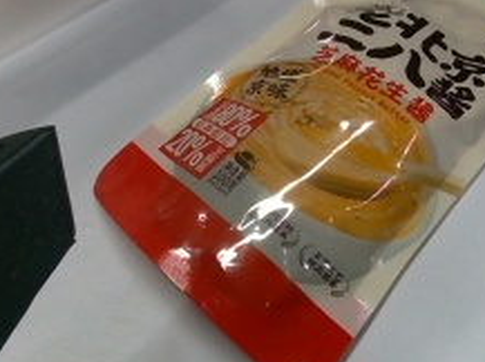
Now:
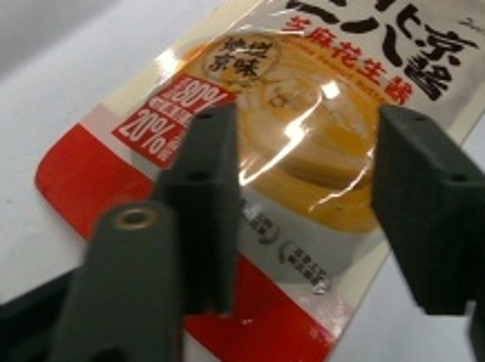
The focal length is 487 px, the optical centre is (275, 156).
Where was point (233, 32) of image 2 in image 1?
[269, 60]
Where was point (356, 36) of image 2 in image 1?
[380, 61]
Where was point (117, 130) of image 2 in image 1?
[163, 147]
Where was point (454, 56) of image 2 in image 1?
[479, 78]
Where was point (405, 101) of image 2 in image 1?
[426, 119]
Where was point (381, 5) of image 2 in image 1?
[407, 32]
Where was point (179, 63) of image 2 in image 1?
[221, 88]
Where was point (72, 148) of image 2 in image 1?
[125, 162]
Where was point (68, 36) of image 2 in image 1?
[128, 68]
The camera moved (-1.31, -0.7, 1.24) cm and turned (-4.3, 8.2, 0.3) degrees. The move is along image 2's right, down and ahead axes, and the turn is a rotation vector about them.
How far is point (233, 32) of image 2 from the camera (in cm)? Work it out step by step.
Same point in image 1: (269, 60)
Lens distortion: small
Without the rotation = (269, 60) rotated by (4.3, -8.2, -0.3) degrees = (197, 20)
Disparity in x = 197 - 233 = -36 px
Pixels from centre = 197 - 275 = -78 px
Depth = (focal length * move right - pixels from centre * move ahead) / disparity = (487 * (-1.31) - (-78) * 1.24) / (-36) = (-637.97 - (-96.72)) / (-36) = -541.25 / (-36) = 15.0 cm
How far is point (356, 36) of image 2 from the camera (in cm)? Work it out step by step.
Same point in image 1: (380, 61)
Lens distortion: small
Without the rotation = (380, 61) rotated by (4.3, -8.2, -0.3) degrees = (309, 24)
Disparity in x = 309 - 356 = -47 px
Pixels from centre = 309 - 275 = 34 px
Depth = (focal length * move right - pixels from centre * move ahead) / disparity = (487 * (-1.31) - 34 * 1.24) / (-47) = (-637.97 - 42.16) / (-47) = -680.13 / (-47) = 14.5 cm
